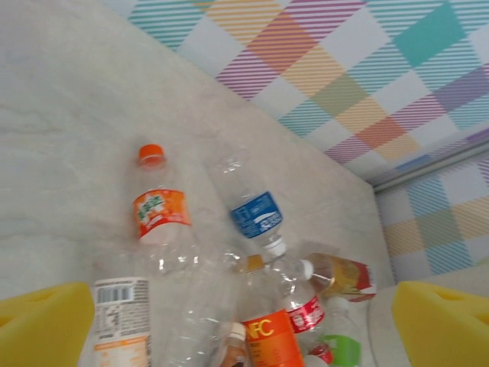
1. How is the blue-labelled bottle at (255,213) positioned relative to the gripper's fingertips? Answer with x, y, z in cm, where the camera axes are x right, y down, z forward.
[2.0, 0.4, 31.4]
